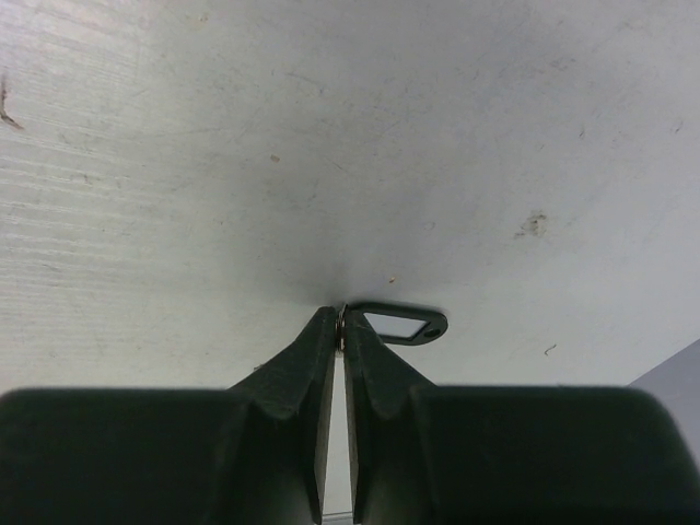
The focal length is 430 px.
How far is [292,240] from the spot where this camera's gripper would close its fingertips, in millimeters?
36

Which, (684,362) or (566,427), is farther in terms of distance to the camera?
(684,362)

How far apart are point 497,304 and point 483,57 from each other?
10.5cm

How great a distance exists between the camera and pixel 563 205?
140mm

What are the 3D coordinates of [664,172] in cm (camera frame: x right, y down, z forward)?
(10.4, -2.9, 13.9)

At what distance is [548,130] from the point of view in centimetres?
11.7

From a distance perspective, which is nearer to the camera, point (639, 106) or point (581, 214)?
point (639, 106)

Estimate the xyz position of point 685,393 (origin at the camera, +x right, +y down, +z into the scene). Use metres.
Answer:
(0.236, 0.092, 0.297)

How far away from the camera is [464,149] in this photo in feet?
0.381

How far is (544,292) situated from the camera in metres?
0.176

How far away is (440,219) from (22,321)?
130mm

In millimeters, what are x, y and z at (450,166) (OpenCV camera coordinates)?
(28, -26, 119)

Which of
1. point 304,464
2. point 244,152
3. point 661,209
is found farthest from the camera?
point 661,209

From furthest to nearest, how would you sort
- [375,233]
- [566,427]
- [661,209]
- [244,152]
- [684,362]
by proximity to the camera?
[684,362] > [661,209] > [375,233] > [244,152] > [566,427]

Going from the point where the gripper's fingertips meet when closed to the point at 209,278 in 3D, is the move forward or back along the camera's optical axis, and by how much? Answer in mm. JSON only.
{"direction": "back", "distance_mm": 18}

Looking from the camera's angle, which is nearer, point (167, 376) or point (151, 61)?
point (151, 61)

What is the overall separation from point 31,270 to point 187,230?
1.72 inches

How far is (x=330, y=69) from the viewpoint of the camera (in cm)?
9.3

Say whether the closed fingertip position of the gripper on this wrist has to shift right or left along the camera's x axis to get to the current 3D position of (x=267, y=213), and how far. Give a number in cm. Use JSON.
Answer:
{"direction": "left", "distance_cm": 1.9}

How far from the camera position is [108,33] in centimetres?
7.9

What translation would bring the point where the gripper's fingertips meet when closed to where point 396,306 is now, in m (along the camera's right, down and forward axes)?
(0.021, -0.002, 0.012)

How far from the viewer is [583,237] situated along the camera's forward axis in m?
0.155

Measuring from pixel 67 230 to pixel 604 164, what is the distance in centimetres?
15.3

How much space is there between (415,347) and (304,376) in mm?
109

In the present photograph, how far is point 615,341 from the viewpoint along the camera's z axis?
0.749ft

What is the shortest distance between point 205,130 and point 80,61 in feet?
0.085

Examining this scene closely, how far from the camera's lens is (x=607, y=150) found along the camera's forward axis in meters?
0.127
